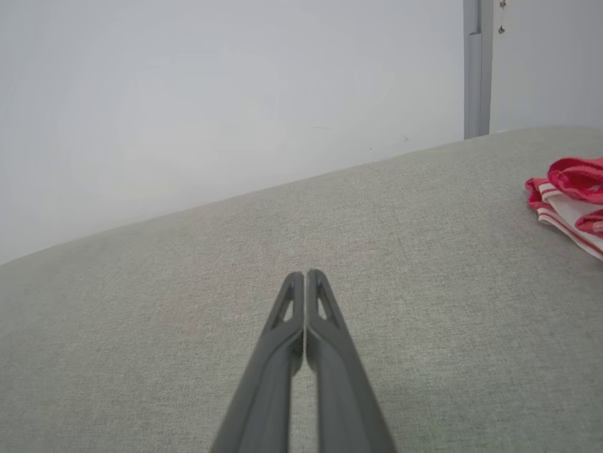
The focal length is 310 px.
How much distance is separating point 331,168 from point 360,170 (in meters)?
0.203

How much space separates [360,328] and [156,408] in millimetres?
151

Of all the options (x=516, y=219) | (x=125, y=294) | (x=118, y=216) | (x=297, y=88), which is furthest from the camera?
(x=118, y=216)

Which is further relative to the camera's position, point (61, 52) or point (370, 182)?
point (61, 52)

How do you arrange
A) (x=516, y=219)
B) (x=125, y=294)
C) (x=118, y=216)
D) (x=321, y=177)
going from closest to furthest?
(x=516, y=219)
(x=125, y=294)
(x=321, y=177)
(x=118, y=216)

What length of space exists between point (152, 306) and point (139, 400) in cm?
9.2

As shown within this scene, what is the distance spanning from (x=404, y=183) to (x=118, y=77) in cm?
51.5

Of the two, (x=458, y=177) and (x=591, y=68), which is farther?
(x=591, y=68)

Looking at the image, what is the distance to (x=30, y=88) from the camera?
21.04 inches

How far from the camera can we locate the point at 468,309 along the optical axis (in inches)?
7.92

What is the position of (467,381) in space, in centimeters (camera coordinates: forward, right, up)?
(17.0, 9.1, -8.5)

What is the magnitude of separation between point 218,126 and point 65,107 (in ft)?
0.930

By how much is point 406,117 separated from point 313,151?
18.1cm

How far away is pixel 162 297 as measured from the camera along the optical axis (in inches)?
11.73

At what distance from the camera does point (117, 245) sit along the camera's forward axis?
44.5 centimetres

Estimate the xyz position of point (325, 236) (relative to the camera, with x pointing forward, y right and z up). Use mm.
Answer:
(302, 23, -9)

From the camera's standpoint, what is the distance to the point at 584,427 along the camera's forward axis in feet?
0.460

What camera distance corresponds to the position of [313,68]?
521 mm

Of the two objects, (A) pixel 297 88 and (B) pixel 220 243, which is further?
(A) pixel 297 88

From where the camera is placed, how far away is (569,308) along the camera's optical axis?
0.184 meters

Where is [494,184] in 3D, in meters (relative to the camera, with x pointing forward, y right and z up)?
(0.304, 0.189, 0.042)

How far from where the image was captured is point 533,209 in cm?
25.9

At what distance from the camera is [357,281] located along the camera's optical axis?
0.804ft
